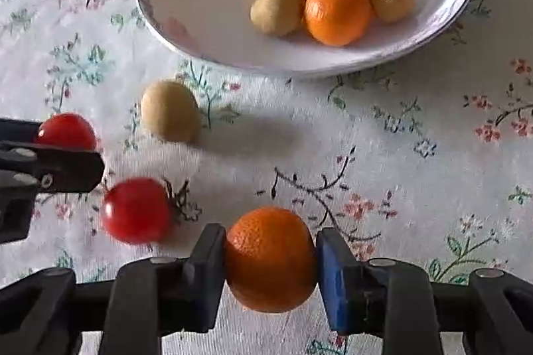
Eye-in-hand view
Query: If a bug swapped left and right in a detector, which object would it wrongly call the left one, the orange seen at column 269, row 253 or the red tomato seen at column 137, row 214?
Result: the orange
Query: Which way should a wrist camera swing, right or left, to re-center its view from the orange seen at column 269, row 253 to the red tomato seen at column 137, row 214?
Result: left
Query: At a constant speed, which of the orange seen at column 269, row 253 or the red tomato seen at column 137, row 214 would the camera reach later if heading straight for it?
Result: the red tomato
